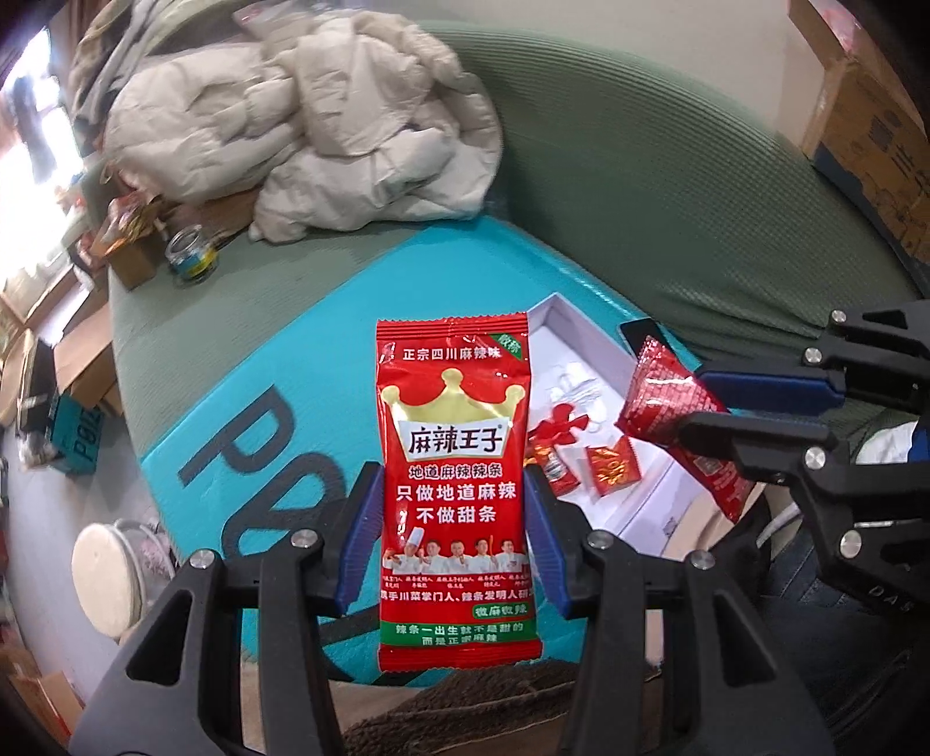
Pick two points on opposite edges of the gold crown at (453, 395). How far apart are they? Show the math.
Real size ≈ 1.9 cm
Opposite edges: (453, 368), (453, 423)
Size in the image = 423 - 368 = 55 px
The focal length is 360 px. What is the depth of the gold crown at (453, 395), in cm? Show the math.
Distance from the camera = focal length × real size / size in the image = 360 × 1.9 / 55 = 12.4 cm
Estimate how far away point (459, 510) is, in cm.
11.0
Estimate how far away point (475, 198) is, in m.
0.49
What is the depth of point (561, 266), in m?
0.51
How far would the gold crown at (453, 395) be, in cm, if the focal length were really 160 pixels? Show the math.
Distance from the camera = focal length × real size / size in the image = 160 × 1.9 / 55 = 5.5 cm
